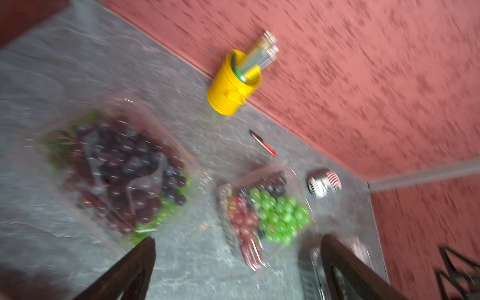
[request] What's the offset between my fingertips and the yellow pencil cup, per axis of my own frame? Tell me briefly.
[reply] Should be 0.025 m left, 0.016 m up and 0.342 m forward.
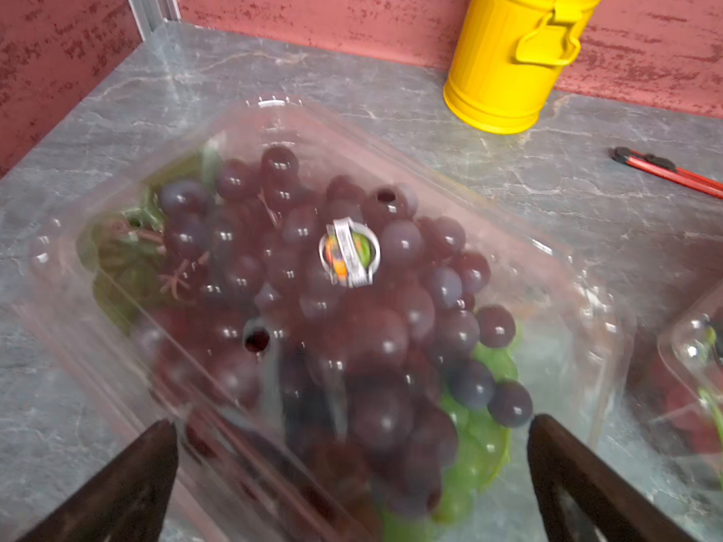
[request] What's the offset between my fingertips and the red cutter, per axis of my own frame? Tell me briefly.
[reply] Should be 0.251 m right, 0.004 m up and 0.227 m forward.
